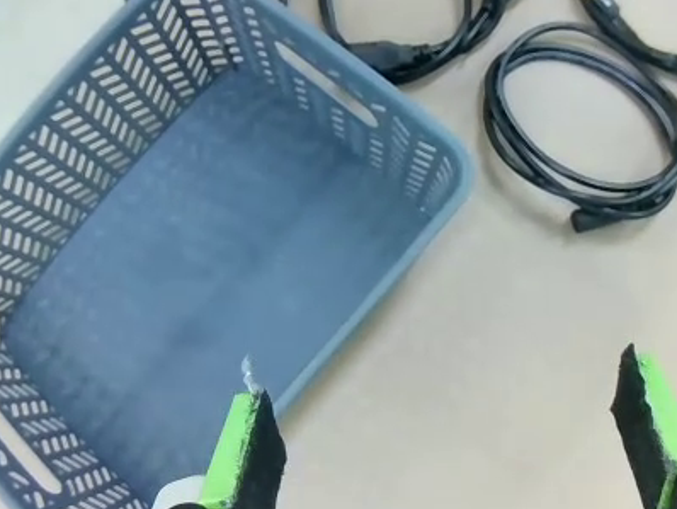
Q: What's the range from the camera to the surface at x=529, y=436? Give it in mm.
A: 389 mm
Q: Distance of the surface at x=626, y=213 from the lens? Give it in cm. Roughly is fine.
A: 39 cm
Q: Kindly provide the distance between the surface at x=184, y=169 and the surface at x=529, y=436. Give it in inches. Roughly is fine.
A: 12 in
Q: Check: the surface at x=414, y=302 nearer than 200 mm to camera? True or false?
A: false
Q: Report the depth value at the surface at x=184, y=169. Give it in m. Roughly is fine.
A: 0.44 m
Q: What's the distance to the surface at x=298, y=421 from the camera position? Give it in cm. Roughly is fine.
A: 40 cm
